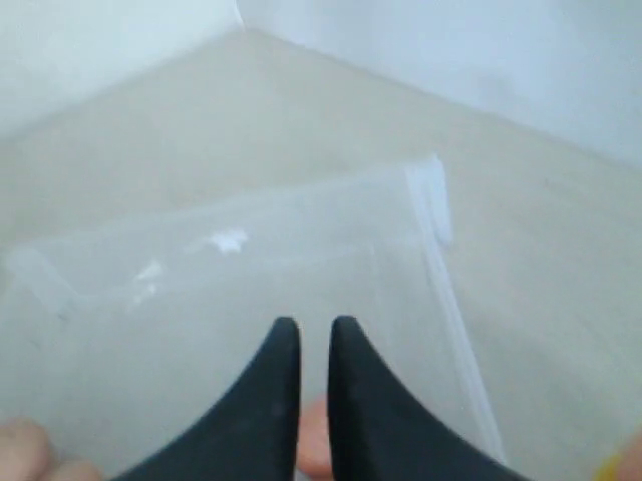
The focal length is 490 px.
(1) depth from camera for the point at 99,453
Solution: 33.1 centimeters
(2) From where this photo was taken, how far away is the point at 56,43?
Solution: 72.3 centimeters
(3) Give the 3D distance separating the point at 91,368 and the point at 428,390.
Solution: 25.8 centimeters
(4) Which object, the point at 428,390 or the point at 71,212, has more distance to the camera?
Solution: the point at 71,212
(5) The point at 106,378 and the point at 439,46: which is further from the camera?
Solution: the point at 439,46
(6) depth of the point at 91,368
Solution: 38.8 centimeters
